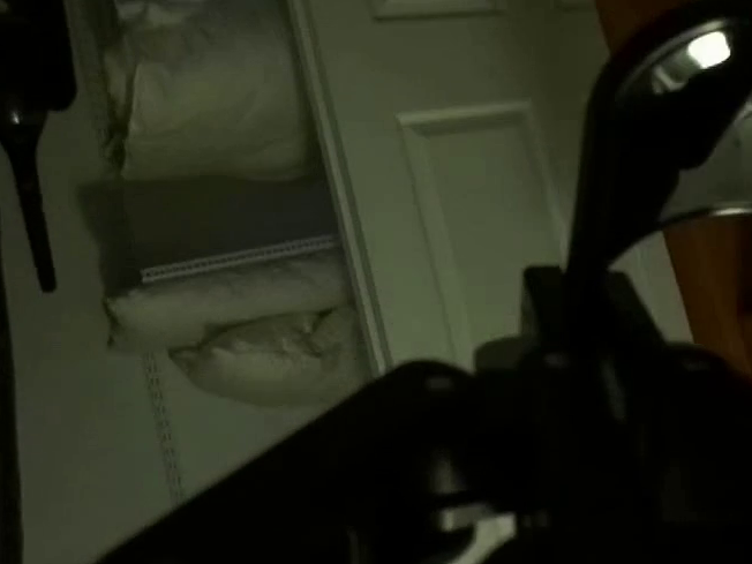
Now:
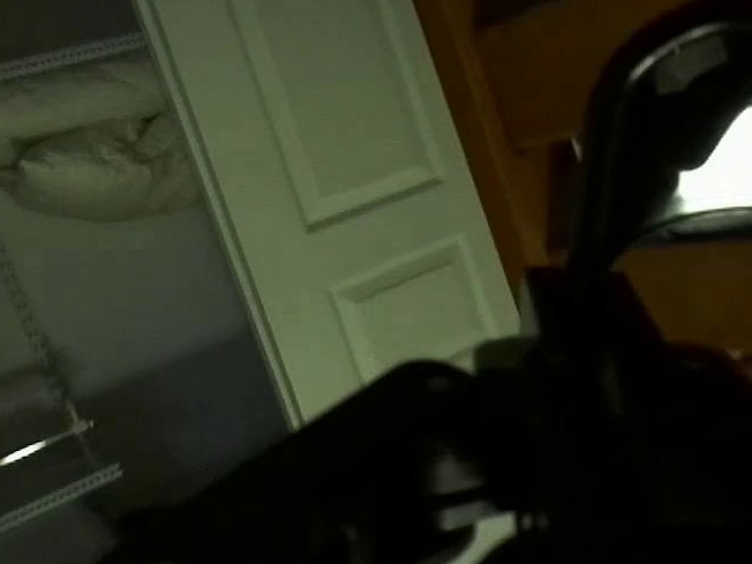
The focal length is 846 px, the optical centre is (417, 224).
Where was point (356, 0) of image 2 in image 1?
[535, 223]
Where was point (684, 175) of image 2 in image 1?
moved
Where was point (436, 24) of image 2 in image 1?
[702, 304]
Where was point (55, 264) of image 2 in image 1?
[212, 440]
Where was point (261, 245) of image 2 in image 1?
hidden
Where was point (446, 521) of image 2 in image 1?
on the gripper
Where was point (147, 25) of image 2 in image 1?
[350, 236]
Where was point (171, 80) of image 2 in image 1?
[366, 287]
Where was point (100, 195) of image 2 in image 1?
[275, 382]
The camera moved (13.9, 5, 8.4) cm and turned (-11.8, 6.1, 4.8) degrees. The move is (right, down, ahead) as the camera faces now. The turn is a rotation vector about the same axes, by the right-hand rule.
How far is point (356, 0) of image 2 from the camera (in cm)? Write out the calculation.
Match in image 1: (535, 223)
Lens distortion: small
Without the rotation = (535, 223) rotated by (11.8, -6.1, -4.8) degrees = (438, 41)
Disparity in x = 438 - 356 = 82 px
Pixels from centre = 438 - 417 = 21 px
Depth = (focal length * move right - pixels from centre * move ahead) / disparity = (846 * 13.9 - 21 * 8.4) / 82 = (11759.4 - 176.4) / 82 = 11583 / 82 = 141.3 cm
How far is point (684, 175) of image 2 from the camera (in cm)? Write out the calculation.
Match in image 1: it moved, so can't triangulate
Depth ≈ 15.1 cm
